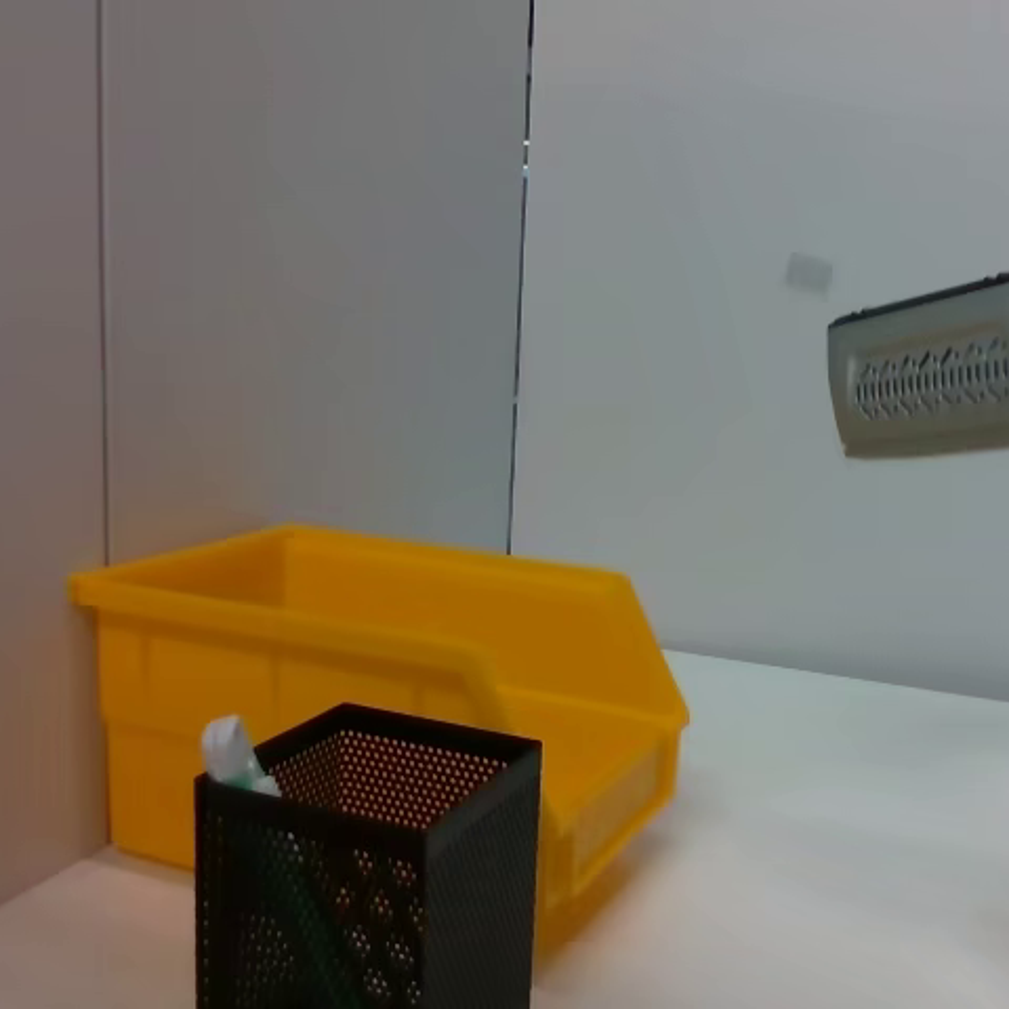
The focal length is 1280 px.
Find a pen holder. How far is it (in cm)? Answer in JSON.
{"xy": [375, 888], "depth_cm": 33.0}
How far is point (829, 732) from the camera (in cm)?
73.5
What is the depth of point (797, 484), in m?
0.85
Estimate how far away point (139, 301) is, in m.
0.53
